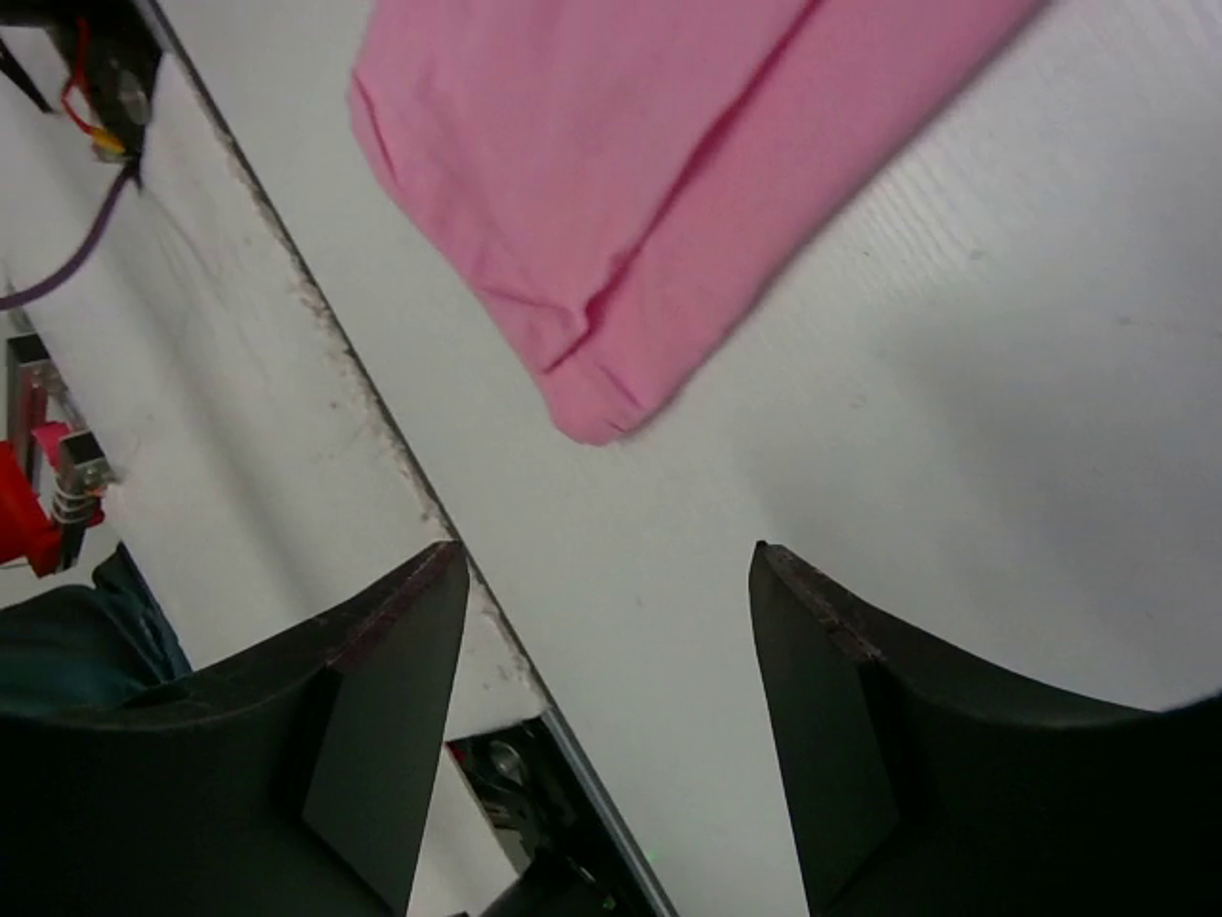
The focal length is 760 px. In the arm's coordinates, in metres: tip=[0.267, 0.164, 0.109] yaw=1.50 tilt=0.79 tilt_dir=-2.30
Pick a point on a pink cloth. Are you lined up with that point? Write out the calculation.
Pink cloth: at (617, 163)
Spot straight below the gripper: (830, 416)
Offset right in the image ≈ -0.074 m
Offset up in the image ≈ 0.069 m
Image right, in the arm's axes = (cos(yaw), sin(yaw)) = (cos(1.50), sin(1.50)) = (0.071, 0.997)
Image up, in the arm's axes = (-sin(yaw), cos(yaw)) = (-0.997, 0.071)
Move = offset right × image right + offset up × image up = -0.074 × (0.071, 0.997) + 0.069 × (-0.997, 0.071) = (-0.074, -0.069) m
New position = tip + move = (0.267, 0.164) + (-0.074, -0.069) = (0.193, 0.095) m
Length of the move = √((-0.074)² + (-0.069)²) = 0.101 m
Lined up (within 0.02 m)? 0.101 ≥ 0.02, so no
